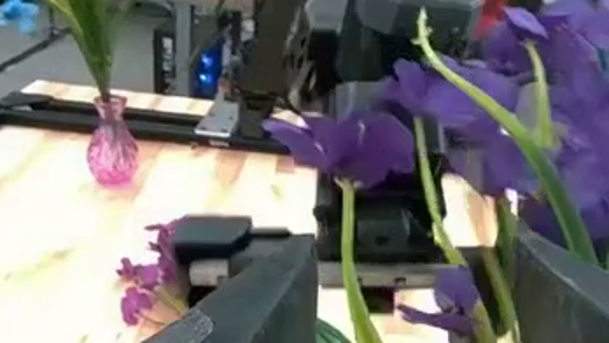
I need to know if the spot at pixel column 235, row 209 is closer than 0.33 m to the camera.
No
Find the depth of the spot at pixel column 324, row 335. Tell me briefly.
I'd say 0.506 m.
what's the gap in depth from the spot at pixel column 76, row 7 to the spot at pixel column 182, row 74
Tell me briefly.
Roughly 1.569 m.
